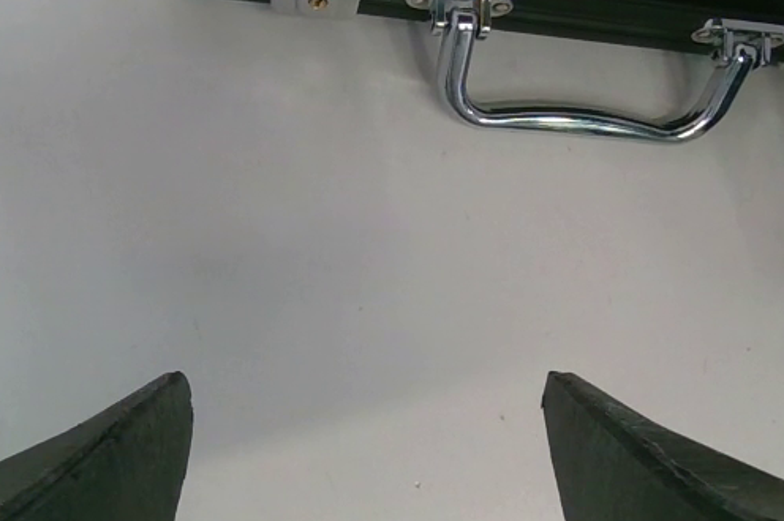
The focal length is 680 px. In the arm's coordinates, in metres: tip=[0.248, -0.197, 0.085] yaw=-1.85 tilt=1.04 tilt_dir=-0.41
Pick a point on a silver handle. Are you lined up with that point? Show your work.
Silver handle: pixel (462, 5)
Where the gripper would land if it went straight down: (319, 394)
Error right in the picture ≈ 0.041 m
Error up in the picture ≈ 0.124 m
Picture right, in the arm's axes = (cos(yaw), sin(yaw)) = (cos(-1.85), sin(-1.85)) = (-0.276, -0.961)
Picture up, in the arm's axes = (-sin(yaw), cos(yaw)) = (0.961, -0.276)
Move = error right × picture right + error up × picture up = 0.041 × (-0.276, -0.961) + 0.124 × (0.961, -0.276) = (0.108, -0.074) m
Goal = tip + move = (0.248, -0.197) + (0.108, -0.074) = (0.356, -0.271) m
Length of the move = √(0.108² + (-0.074)²) = 0.131 m
Lined up (within 0.02 m)? 0.131 ≥ 0.02, so no
